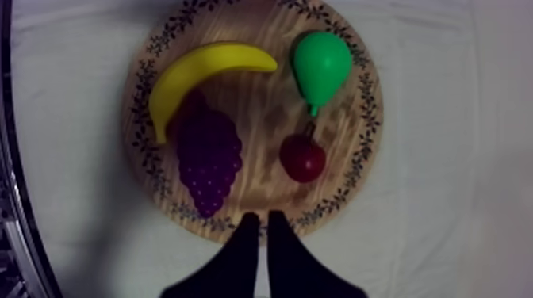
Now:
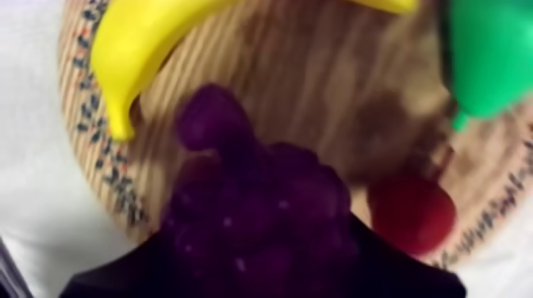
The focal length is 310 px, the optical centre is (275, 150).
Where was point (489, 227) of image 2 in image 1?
[360, 167]
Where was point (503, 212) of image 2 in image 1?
[365, 157]
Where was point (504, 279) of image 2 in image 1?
[399, 211]
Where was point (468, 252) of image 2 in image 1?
[356, 185]
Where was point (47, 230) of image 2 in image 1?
[101, 228]
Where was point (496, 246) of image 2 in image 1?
[379, 186]
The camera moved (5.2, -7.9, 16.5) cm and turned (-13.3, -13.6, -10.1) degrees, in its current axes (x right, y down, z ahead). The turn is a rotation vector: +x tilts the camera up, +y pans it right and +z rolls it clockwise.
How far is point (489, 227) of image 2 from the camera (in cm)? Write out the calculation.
Match in image 1: (360, 167)
Lens distortion: too large to triangulate
Depth ≈ 15.3 cm
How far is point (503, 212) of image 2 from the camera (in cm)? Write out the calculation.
Match in image 1: (365, 157)
Lens distortion: too large to triangulate
Depth ≈ 14.8 cm
